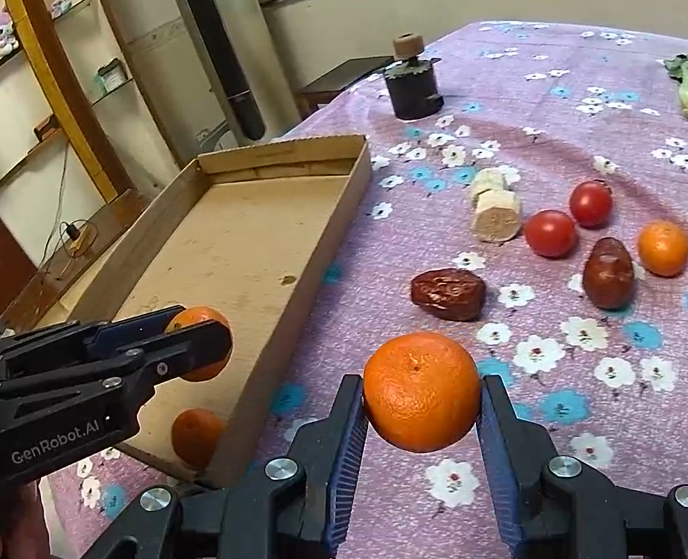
> What is the Euclidean distance between point (432, 317) and point (346, 301) in meters?
0.061
> Looking at this photo, what's the depth of point (346, 301) in meters?
0.280
> Given point (679, 197) and point (296, 218), return the one closer to the camera.
point (679, 197)
> How far away from the viewer does point (401, 14) sit in meters?
1.434
> Depth to point (364, 298), please. (in meters)
0.276
> Where along the depth axis is point (432, 317), counting from the camera in meters?
0.246
> What distance separates point (491, 367) from the camera in meters?
0.207
